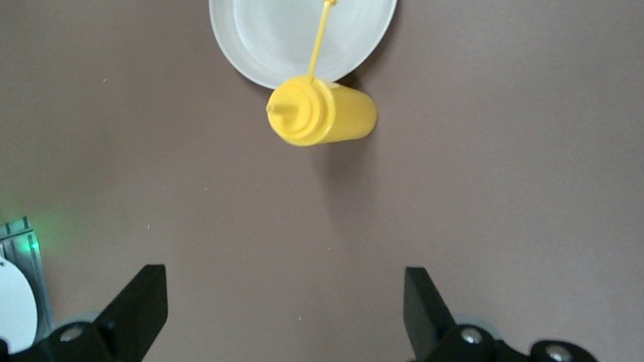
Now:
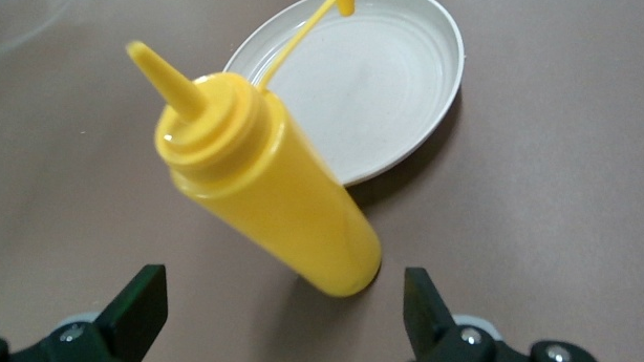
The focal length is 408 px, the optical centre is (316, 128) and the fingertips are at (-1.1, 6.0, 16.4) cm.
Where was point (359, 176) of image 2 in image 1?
[347, 72]
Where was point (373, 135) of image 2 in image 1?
[343, 33]
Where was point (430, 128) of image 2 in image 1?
[386, 26]
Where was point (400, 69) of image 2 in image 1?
out of view
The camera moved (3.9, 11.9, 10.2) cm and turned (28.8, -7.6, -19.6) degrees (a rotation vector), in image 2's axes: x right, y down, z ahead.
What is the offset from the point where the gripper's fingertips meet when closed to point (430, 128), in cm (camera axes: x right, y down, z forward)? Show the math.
In image 1: (386, 26)
Lens distortion: small
Without the rotation = (386, 26) rotated by (-28.8, 7.6, 19.6) degrees = (441, 273)
Parallax in y = 273 − 128 = 145 px
Pixels from centre = 273 − 128 = 145 px
Depth = (focal length × move down − pixels from centre × move ahead) / parallax = (408 × 11.9 − 145 × 10.2) / 145 = (4855.2 − 1479) / 145 = 3376.2 / 145 = 23.3 cm
Right of the camera = (x − centre x) × depth / focal length = (430 − 316) × 23.3 / 408 = 6.5 cm
Down from the camera = (y − centre y) × depth / focal length = (128 − 128) × 23.3 / 408 = 0.0 cm
From the fingertips = (right, down, depth) − fingertips = (6.5, 0.0, 23.3) − (-1.1, 6.0, 16.4) = (7.6, -6.0, 6.9) cm
Would closing now pinch that exact spot? no
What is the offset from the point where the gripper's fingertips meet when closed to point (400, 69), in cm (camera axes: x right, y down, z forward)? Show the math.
In image 1: out of view, so can't triangulate
Depth ≈ 30.7 cm
Right of the camera = (x − centre x) × depth / focal length = (400 − 316) × 30.7 / 408 = 6.3 cm
Down from the camera = (y − centre y) × depth / focal length = (69 − 128) × 30.7 / 408 = -4.4 cm
From the fingertips = (right, down, depth) − fingertips = (6.3, -4.4, 30.7) − (-1.1, 6.0, 16.4) = (7.4, -10.4, 14.3) cm
Would closing now pinch that exact spot? no
